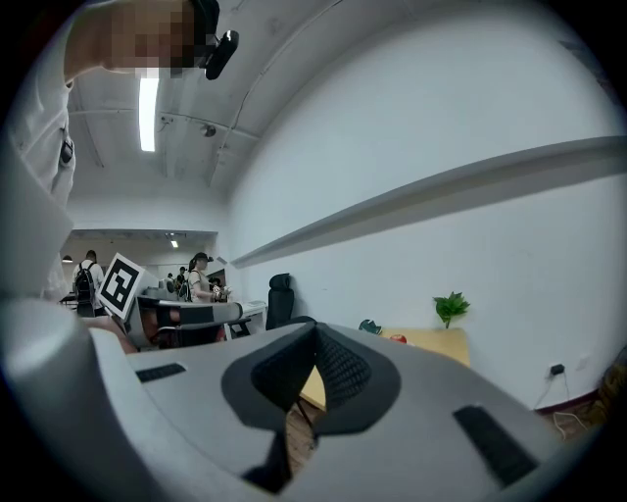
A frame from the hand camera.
Operator: How far is the table at pixel (440, 342) from where the picture was taken (metres)? Reply in plain English.
Robot: The distance from the camera to the table at pixel (440, 342) comes out to 0.49 m.
Operator: How far is the spot at pixel (282, 119) from where the picture was taken (metres)? Reply in plain English.
Robot: The distance from the camera to the spot at pixel (282, 119) comes out to 1.46 m.
Operator: How far is the spot at pixel (236, 153) from where the picture was taken (metres)? Reply in plain English.
Robot: The distance from the camera to the spot at pixel (236, 153) comes out to 2.10 m.
Operator: How far is the spot at pixel (209, 171) from where the picture was taken (metres)? Reply in plain English.
Robot: The distance from the camera to the spot at pixel (209, 171) comes out to 2.56 m.
Operator: How far is the spot at pixel (181, 256) from where the picture was taken (metres)? Reply in plain English.
Robot: The distance from the camera to the spot at pixel (181, 256) comes out to 4.86 m.
Operator: How far is the spot at pixel (317, 182) from where the picture was taken (metres)? Reply in plain English.
Robot: The distance from the camera to the spot at pixel (317, 182) comes out to 1.03 m.
Operator: What's the depth to the spot at pixel (423, 244) (metres)? Reply in plain English.
Robot: The z-distance from the camera to the spot at pixel (423, 244) is 0.69 m.
